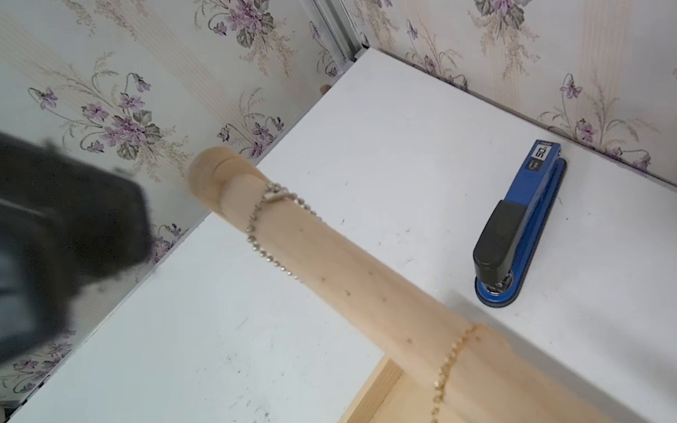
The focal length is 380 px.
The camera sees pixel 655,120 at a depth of 28.7 centimeters.
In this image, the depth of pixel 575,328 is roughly 27.1 centimeters.
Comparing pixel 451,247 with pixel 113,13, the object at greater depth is pixel 113,13.
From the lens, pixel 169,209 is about 65.9 centimeters away.
